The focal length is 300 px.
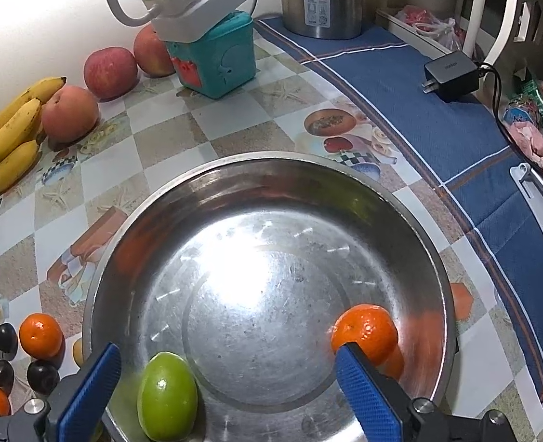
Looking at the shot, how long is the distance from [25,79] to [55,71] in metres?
0.052

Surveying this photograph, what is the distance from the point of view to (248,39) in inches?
10.81

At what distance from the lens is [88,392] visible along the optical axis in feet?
0.211

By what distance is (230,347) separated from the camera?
0.585 ft

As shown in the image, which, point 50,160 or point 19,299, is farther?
point 50,160

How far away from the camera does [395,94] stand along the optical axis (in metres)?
0.305

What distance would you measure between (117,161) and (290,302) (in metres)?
0.218

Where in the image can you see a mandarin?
[365,331]

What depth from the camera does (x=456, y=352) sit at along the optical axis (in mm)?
166

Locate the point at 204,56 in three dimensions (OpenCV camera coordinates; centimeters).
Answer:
(-5.9, -16.5, 25.6)

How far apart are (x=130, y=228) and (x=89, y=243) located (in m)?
0.068

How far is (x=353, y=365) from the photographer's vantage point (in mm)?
91

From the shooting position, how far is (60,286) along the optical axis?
20.2 centimetres

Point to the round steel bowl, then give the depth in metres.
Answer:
(411, 242), 0.181 metres

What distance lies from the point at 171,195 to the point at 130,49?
308 mm

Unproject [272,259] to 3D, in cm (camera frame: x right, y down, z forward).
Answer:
(0.1, 2.7, 20.9)

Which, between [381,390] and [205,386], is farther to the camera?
[205,386]

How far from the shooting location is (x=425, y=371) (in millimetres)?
145

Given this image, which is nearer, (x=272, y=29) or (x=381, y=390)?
(x=381, y=390)

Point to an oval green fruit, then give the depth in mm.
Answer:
(167, 396), 133 mm
